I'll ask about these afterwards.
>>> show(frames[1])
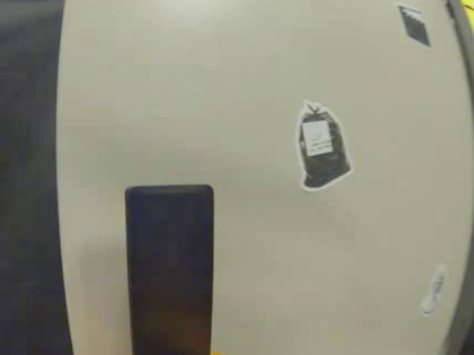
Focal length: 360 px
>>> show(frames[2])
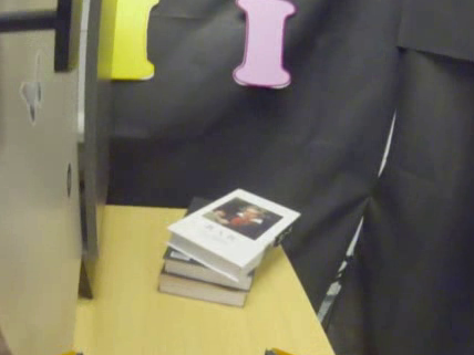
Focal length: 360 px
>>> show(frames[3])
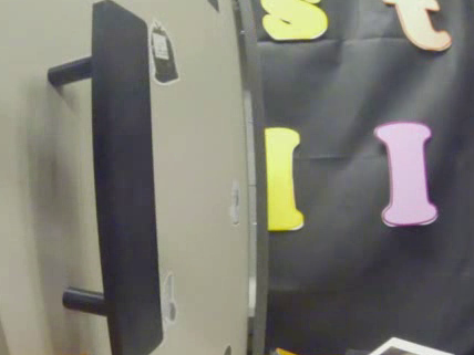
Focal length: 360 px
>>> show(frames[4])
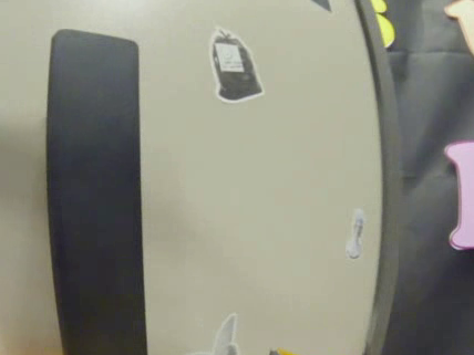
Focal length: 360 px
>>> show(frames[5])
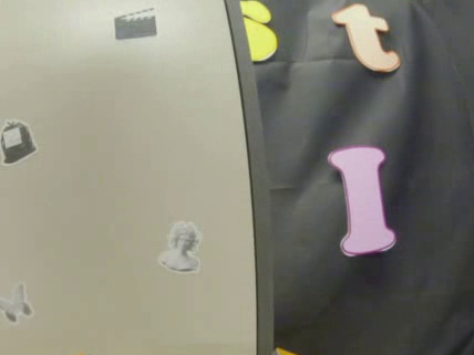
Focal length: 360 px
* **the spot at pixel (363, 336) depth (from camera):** 29.7 inches.
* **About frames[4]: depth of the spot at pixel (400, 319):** 28.6 inches.
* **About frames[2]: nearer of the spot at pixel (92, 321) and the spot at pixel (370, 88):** The spot at pixel (92, 321).
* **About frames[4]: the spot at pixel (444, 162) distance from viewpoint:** 29.8 inches.
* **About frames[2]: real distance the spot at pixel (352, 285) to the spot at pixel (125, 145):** 34.6 inches.
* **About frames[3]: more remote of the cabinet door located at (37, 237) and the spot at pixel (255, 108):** The spot at pixel (255, 108).
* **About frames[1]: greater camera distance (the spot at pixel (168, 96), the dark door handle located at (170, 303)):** The spot at pixel (168, 96).
